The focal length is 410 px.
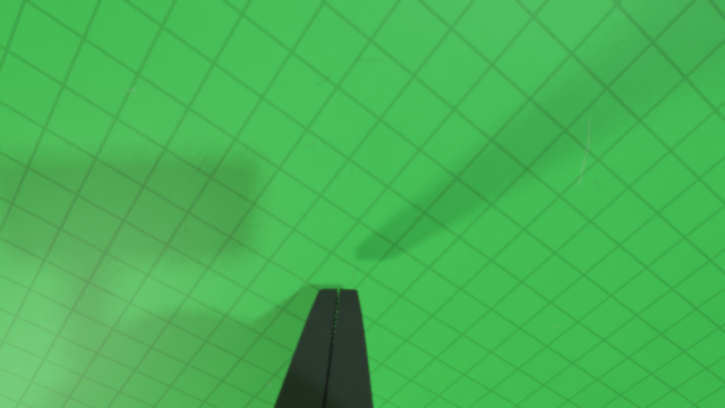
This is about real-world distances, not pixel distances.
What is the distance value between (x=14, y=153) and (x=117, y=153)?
3.2 centimetres

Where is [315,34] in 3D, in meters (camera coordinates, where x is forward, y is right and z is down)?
(0.113, -0.013, -0.047)

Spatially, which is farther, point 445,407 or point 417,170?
point 445,407

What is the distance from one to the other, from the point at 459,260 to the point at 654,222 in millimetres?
67

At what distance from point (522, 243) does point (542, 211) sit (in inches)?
0.52

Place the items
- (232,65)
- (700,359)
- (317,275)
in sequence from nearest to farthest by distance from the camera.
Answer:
1. (232,65)
2. (317,275)
3. (700,359)

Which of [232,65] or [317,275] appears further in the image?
[317,275]

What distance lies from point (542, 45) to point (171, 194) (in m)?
0.122

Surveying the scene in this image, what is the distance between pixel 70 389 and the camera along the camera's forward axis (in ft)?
0.565

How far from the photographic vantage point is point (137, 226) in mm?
138

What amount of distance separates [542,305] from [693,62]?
0.092 metres

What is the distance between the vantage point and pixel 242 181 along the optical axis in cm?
13.2

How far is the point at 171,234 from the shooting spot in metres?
0.140

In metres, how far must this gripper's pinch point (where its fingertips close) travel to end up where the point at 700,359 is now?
0.155

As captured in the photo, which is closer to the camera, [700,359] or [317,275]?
[317,275]

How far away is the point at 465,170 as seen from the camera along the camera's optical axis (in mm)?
131

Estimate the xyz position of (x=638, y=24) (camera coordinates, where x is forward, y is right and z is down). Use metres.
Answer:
(0.112, 0.076, -0.050)

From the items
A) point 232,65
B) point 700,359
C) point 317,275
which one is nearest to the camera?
point 232,65

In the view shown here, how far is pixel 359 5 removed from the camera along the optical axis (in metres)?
0.110

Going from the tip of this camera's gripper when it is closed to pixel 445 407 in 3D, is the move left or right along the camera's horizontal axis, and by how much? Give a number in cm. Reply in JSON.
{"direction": "right", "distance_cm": 4.5}

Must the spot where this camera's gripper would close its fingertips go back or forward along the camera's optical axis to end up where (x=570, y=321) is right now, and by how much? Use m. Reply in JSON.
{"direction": "forward", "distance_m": 0.019}

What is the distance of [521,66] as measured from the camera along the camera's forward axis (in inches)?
4.61

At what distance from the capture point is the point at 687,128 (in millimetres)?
126

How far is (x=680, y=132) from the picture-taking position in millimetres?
126

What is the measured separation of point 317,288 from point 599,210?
10.2 cm

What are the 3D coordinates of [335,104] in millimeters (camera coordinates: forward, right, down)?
(121, -8, -30)

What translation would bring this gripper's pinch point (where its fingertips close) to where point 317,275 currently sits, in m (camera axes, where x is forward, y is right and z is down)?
(0.008, -0.008, -0.004)
